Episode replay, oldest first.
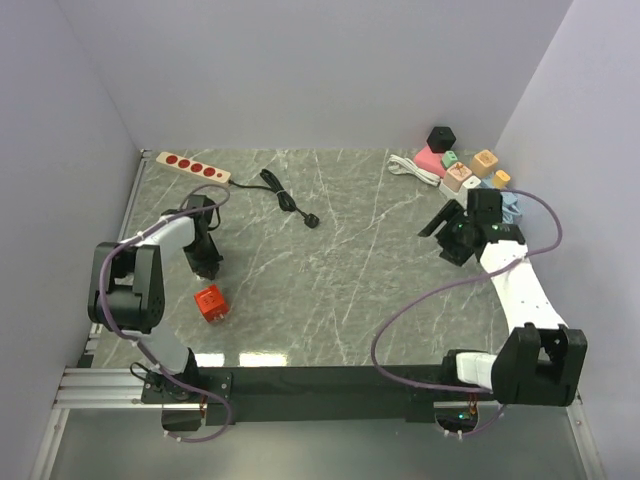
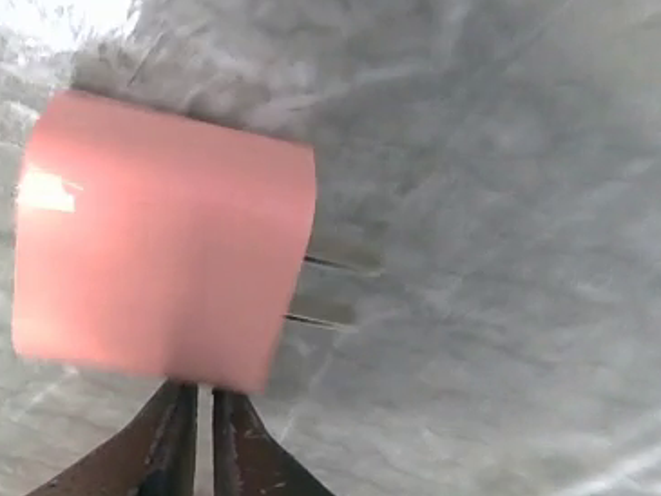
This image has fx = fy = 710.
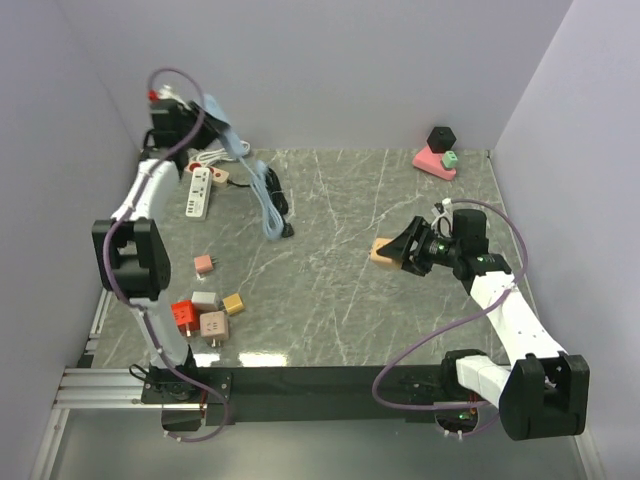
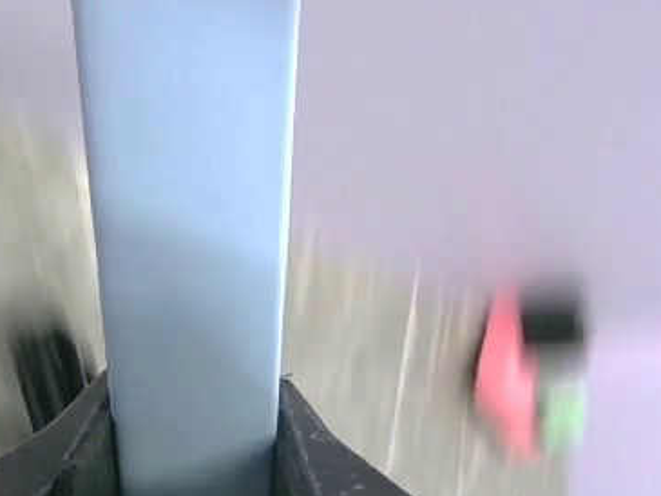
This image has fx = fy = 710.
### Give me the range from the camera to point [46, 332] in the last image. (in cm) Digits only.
33.4

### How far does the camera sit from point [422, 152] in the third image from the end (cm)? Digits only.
12.6

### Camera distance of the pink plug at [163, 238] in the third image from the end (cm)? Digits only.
10.0

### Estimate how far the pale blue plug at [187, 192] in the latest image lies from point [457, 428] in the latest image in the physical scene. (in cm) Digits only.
63.8

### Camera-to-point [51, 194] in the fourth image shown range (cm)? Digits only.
38.8

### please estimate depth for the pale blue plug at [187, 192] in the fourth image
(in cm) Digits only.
9.9

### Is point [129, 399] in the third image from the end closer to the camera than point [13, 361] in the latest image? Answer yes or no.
yes

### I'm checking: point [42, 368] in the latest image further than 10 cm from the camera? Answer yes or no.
yes

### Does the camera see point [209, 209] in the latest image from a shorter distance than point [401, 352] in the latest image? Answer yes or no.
yes

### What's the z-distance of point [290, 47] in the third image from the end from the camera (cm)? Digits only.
11.4

